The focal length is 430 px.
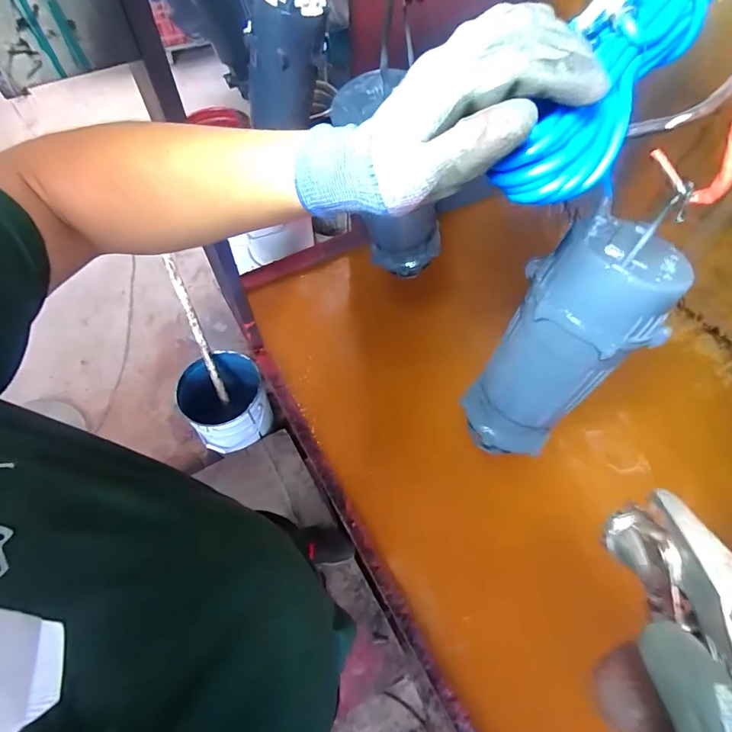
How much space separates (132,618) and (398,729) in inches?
57.57

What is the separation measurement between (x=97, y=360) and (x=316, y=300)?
1.057 meters

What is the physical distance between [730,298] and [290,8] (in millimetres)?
1217

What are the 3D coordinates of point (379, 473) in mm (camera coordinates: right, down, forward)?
(42, 342, 1372)

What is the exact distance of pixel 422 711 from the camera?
1.337m

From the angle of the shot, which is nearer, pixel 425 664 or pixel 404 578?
pixel 425 664

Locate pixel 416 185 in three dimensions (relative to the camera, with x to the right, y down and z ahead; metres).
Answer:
(0.030, -0.108, 0.261)

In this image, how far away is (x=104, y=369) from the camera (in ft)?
6.117

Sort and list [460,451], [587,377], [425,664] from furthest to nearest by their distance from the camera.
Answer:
[460,451], [425,664], [587,377]

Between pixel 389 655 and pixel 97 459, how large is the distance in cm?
128.4

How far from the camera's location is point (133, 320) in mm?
2004

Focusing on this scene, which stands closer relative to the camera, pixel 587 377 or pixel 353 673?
pixel 587 377

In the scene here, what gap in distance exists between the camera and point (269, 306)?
60.26 inches

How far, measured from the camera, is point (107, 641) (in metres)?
0.237

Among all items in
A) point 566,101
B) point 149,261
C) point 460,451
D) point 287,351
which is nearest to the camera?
point 566,101

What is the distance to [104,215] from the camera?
0.340 metres

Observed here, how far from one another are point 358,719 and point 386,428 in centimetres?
88.6

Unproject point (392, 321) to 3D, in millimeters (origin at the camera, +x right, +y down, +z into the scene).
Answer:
(94, -160, 1551)

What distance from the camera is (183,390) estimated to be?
1.511 metres

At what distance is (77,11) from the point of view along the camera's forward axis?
58.5 centimetres

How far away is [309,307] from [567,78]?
4.471ft

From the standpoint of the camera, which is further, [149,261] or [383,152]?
[149,261]

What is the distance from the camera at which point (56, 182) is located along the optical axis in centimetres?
32.0
